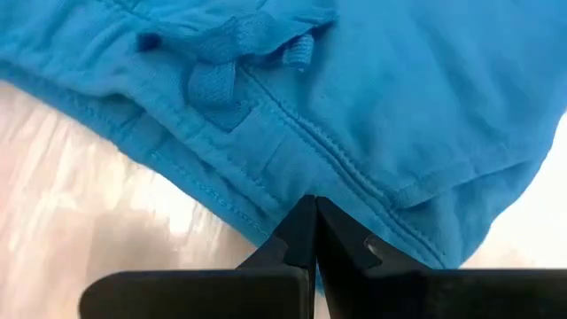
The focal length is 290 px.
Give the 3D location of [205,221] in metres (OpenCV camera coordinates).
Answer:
(-0.033, 0.025, 0.118)

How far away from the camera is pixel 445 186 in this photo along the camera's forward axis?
0.125 metres

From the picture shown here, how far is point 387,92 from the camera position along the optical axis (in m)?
0.130

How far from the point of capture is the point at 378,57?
13.1cm

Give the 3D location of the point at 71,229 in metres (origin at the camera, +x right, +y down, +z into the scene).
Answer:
(-0.083, 0.026, 0.109)

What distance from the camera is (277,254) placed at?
0.064m

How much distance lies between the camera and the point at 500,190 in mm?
133

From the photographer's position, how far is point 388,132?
0.127 m

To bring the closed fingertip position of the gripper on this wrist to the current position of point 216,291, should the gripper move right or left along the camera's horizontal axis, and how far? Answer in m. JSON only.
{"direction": "left", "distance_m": 0.019}

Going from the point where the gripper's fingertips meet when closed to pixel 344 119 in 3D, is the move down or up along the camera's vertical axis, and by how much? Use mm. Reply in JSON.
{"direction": "up", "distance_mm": 38}

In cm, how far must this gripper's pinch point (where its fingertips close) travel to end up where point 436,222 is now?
5.8

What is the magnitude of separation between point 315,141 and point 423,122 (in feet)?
0.170

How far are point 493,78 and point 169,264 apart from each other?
169 mm

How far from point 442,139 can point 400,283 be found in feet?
0.357

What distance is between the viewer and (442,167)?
12.7 centimetres

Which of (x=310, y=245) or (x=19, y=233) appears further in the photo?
(x=19, y=233)

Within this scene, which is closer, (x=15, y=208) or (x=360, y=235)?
(x=360, y=235)

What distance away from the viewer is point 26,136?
0.361 feet

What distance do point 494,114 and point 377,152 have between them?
0.063 meters

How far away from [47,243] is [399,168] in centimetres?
14.3

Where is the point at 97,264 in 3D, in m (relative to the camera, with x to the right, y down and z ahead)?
(-0.073, 0.039, 0.110)

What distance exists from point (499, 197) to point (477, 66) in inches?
2.49

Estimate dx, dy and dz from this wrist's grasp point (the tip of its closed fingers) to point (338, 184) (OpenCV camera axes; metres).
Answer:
(0.012, -0.010, 0.011)

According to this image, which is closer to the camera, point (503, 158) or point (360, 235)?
point (360, 235)

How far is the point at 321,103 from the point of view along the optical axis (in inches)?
4.91
